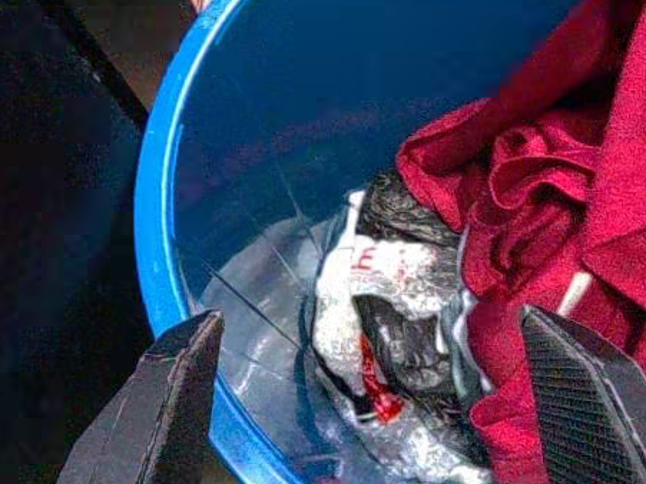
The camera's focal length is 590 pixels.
**Question:** Along the viewing direction, how far away is the spot at [357, 59]?
**Answer:** That's 32.9 cm.

**Question:** From this vantage point, how far off is the spot at [411, 301]?
**Answer:** About 40.2 cm.

**Question:** dist the spot at [411, 301] to the spot at [575, 408]?
**Answer:** The distance is about 31.3 cm.

**Question:** Camera distance of the spot at [165, 206]?
**Answer:** The depth is 20.8 cm.

**Question:** Report the point-to-point distance between the spot at [447, 461] and the spot at [502, 56].
**Answer:** I get 25.4 cm.

**Question:** Depth estimate for the spot at [447, 461], please.
**Answer:** It's about 38.1 cm away.

